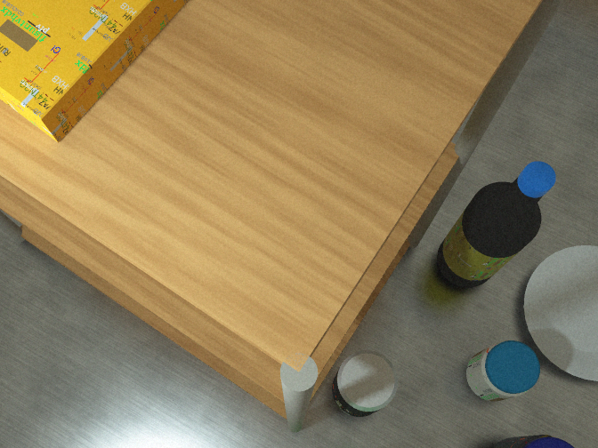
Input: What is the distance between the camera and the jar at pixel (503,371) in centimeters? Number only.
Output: 83.6
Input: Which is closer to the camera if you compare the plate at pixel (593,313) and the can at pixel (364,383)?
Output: can
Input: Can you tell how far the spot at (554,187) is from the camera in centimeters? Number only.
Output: 101.2
